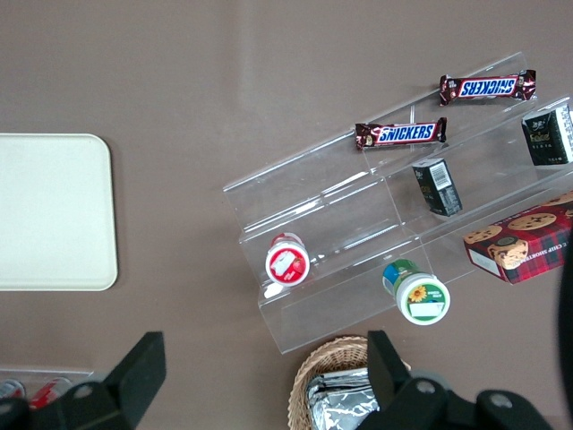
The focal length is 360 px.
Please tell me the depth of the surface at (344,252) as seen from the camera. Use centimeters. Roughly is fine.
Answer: Approximately 59 cm.
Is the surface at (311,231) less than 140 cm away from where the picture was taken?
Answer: Yes.
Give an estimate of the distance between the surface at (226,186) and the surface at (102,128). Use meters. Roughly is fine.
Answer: Approximately 0.22 m.
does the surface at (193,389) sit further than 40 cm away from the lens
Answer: Yes.
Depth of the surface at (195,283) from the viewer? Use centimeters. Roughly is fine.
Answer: Approximately 61 cm.
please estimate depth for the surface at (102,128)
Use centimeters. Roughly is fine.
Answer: Approximately 57 cm.
